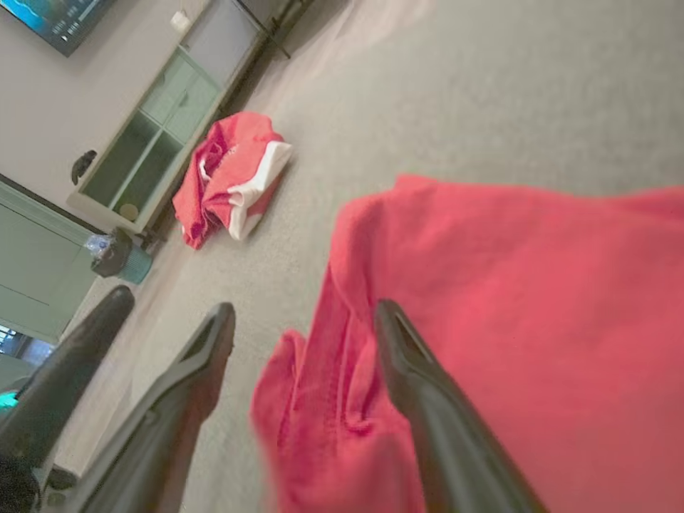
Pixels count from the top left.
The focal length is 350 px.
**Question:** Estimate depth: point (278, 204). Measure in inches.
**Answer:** Around 13.4in.

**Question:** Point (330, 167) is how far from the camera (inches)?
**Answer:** Around 11.8in.

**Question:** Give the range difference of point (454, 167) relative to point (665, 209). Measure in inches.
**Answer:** Around 3.3in.

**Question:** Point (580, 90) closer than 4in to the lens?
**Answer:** No.

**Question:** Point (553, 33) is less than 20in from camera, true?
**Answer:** Yes.

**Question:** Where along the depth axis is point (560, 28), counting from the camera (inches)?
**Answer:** Around 7.9in.

